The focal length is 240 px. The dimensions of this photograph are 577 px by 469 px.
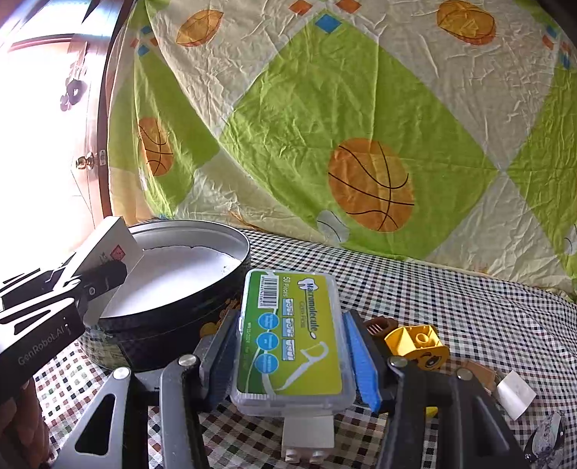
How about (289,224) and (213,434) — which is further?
(289,224)

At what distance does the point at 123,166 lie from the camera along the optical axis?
1.869ft

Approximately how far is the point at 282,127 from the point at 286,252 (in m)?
0.225

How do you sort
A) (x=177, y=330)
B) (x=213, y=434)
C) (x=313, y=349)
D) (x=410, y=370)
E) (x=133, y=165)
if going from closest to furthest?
(x=410, y=370) → (x=313, y=349) → (x=213, y=434) → (x=177, y=330) → (x=133, y=165)

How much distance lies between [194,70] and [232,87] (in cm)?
12.7

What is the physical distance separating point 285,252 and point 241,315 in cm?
31.7

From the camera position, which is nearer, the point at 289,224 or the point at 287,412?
the point at 287,412

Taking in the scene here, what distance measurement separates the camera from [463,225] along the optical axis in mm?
331

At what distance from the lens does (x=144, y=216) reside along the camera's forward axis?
619 mm

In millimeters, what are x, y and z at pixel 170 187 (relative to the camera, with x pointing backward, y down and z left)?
(-517, -119, 287)

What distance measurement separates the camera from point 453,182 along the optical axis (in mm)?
313

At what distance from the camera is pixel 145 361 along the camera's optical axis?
15.2 centimetres

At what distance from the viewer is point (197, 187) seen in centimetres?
51.1

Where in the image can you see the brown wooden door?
[41, 144]

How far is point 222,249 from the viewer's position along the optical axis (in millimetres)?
351

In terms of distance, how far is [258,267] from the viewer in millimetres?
364

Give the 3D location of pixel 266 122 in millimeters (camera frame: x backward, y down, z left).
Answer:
(-393, -204, 39)

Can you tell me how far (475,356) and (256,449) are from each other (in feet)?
0.803
